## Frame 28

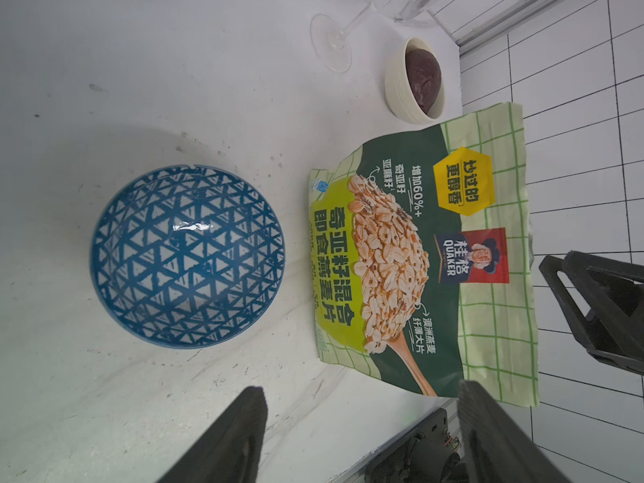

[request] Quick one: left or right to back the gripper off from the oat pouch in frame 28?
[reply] left
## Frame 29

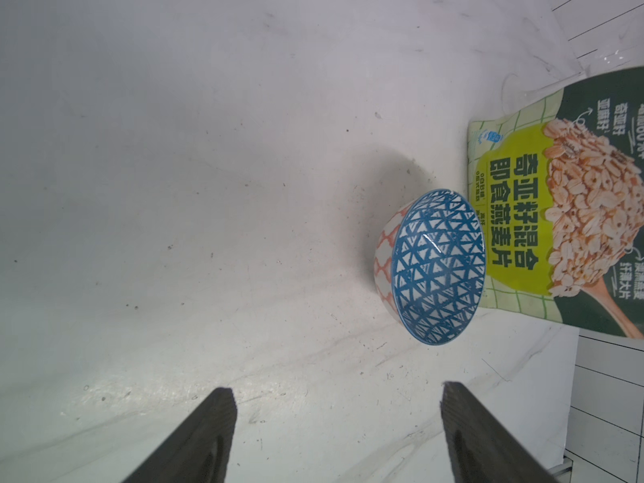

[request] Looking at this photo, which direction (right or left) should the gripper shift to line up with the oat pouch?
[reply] right
